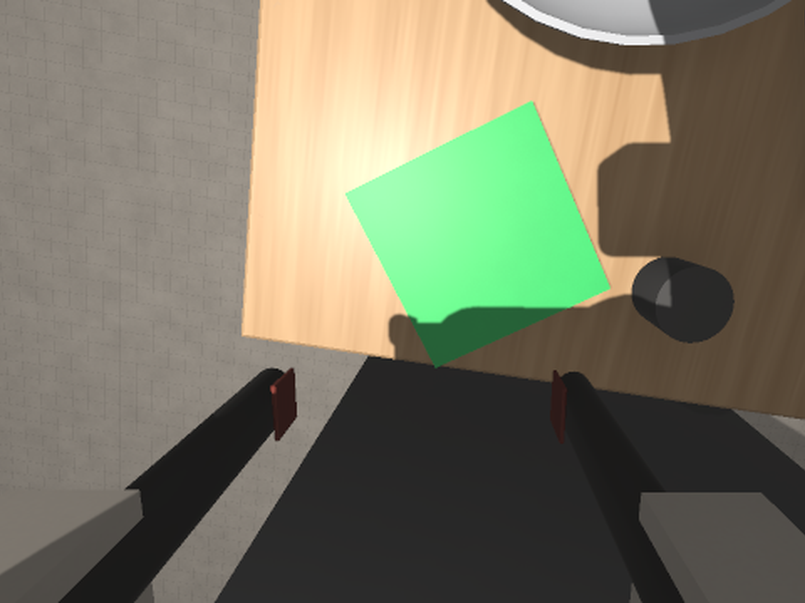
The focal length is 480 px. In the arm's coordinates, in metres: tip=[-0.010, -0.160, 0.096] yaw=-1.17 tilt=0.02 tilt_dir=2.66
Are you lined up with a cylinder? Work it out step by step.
Cylinder: pixel (683, 298)
Where the gripper would land: (443, 310)
Error right in the picture ≈ 0.108 m
Error up in the picture ≈ 0.015 m
Picture right, in the arm's axes = (cos(yaw), sin(yaw)) = (cos(-1.17), sin(-1.17)) = (0.390, -0.921)
Picture up, in the arm's axes = (-sin(yaw), cos(yaw)) = (0.921, 0.390)
Move = error right × picture right + error up × picture up = 0.108 × (0.390, -0.921) + 0.015 × (0.921, 0.390) = (0.056, -0.094) m
Goal = tip + move = (-0.010, -0.160) + (0.056, -0.094) = (0.046, -0.254) m
Distance to move = √(0.056² + (-0.094)²) = 0.109 m
Lined up (within 0.02 m)? 0.109 ≥ 0.02, so no
